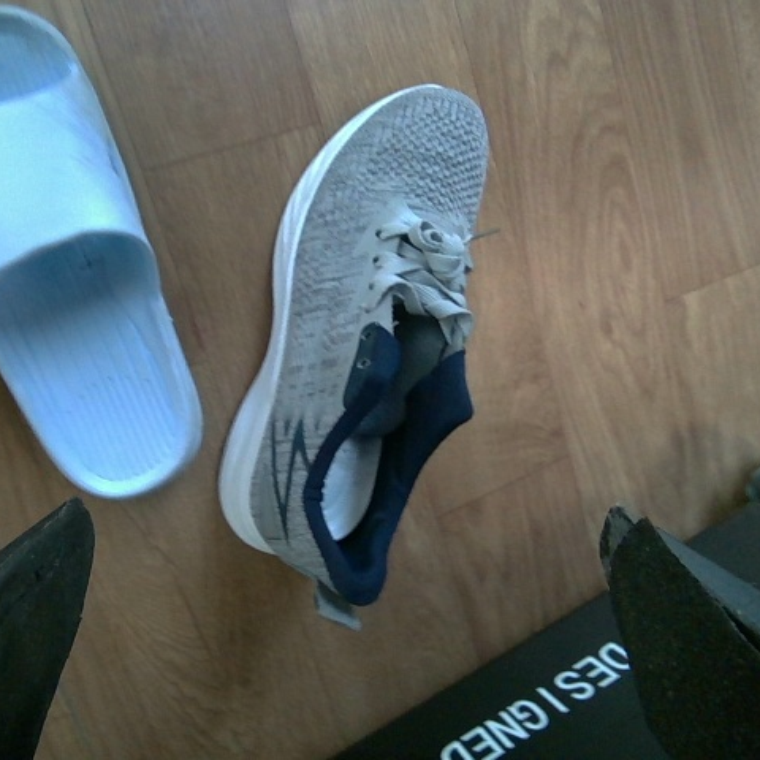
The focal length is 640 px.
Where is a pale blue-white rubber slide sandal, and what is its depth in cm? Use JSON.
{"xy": [13, 178], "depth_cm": 26.3}
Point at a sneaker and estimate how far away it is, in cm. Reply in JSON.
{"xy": [358, 391], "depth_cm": 26.1}
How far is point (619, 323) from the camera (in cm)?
42.3
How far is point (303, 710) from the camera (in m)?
0.395
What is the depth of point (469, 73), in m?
0.374
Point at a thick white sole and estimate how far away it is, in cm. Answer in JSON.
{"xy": [243, 450], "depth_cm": 32.7}
